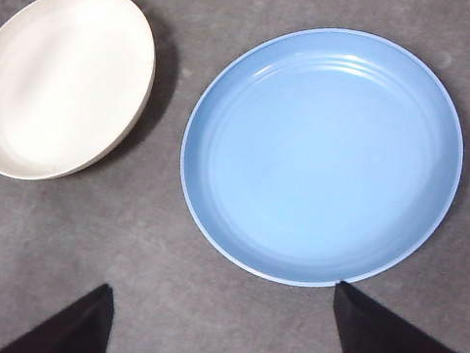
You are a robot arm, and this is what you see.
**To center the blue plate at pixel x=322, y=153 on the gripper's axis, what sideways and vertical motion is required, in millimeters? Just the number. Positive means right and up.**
(+76, -23)

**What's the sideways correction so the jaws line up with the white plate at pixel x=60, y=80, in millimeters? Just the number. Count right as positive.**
-160

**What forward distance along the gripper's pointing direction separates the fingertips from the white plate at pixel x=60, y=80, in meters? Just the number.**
0.341

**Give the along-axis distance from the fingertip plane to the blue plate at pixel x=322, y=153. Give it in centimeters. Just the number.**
22.1

